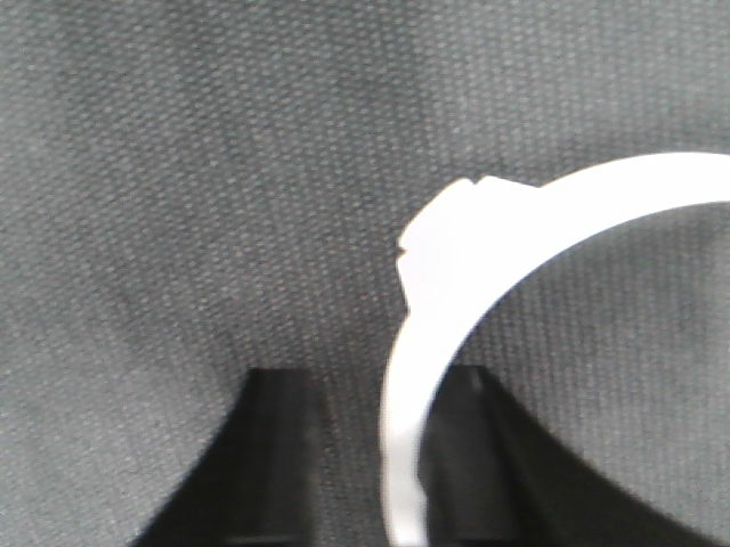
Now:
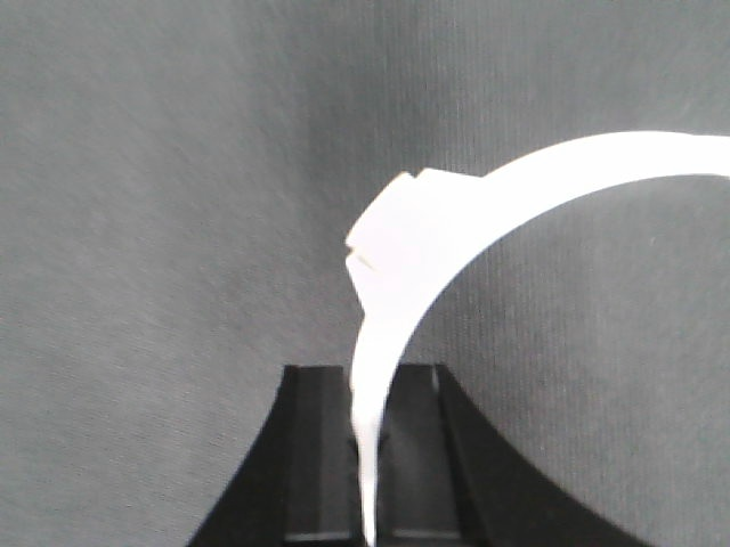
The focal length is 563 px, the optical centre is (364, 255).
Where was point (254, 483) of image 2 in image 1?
on the gripper
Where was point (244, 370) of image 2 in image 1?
[73, 472]
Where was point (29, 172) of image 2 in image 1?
out of view
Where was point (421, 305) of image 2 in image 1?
moved
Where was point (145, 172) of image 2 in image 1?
out of view
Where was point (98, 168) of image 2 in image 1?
out of view
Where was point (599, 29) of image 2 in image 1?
out of view
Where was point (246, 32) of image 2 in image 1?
out of view
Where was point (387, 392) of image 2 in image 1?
moved
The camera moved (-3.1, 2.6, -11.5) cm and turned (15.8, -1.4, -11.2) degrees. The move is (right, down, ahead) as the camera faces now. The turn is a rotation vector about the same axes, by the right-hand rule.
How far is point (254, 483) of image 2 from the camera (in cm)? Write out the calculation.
In image 1: it moves with the camera, so can't triangulate
Estimated depth: about 8.1 cm
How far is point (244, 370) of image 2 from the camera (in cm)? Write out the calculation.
In image 1: (73, 472)
Lens distortion: small
Without the rotation = (73, 472) rotated by (-15.8, 1.4, 11.2) degrees = (-8, 598)
Shift in x = -8 - 244 = -252 px
Pixels from centre = -8 - 364 = -372 px
Depth = (focal length * move right - pixels from centre * move ahead) / shift = (563 * (-3.1) - (-372) * (-11.5)) / (-252) = (-1745.3 - 4278) / (-252) = -6023.3 / (-252) = 23.9 cm
